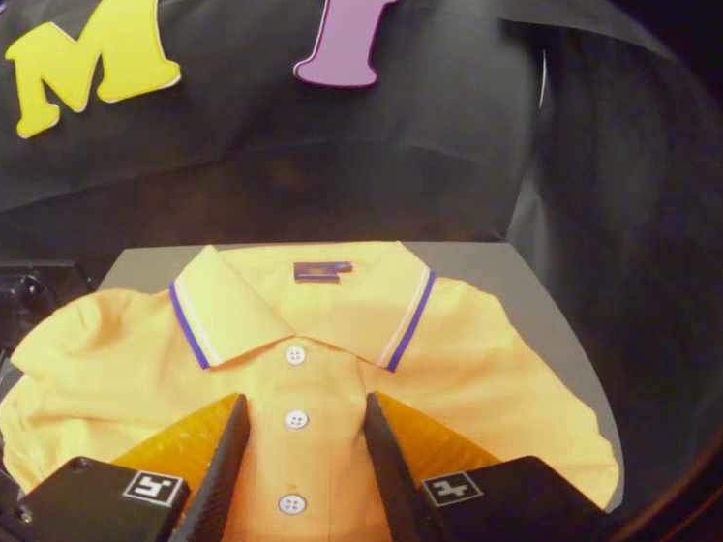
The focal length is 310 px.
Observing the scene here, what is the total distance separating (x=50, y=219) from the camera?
1.323 feet

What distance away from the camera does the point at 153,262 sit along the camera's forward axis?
216mm

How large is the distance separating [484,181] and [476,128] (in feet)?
0.420

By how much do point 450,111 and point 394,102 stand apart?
102 mm

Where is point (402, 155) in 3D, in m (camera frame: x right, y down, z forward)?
(0.081, -0.243, 0.536)

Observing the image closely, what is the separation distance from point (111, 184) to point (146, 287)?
0.429 meters

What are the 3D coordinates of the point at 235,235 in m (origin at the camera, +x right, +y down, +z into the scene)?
(-0.254, -0.085, 0.595)

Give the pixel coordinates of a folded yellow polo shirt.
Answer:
(304, 382)

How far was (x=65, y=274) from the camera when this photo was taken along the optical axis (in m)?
0.208

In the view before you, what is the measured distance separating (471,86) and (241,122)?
40.8 cm

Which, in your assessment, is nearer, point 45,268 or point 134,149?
point 45,268

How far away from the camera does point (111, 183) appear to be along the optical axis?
0.419 meters

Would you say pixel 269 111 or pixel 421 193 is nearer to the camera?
pixel 269 111

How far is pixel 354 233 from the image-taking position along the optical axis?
0.656 meters

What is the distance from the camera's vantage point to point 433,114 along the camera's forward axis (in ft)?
1.558

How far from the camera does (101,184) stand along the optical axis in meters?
0.410

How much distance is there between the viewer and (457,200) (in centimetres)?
60.4

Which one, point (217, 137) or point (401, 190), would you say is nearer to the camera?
point (217, 137)
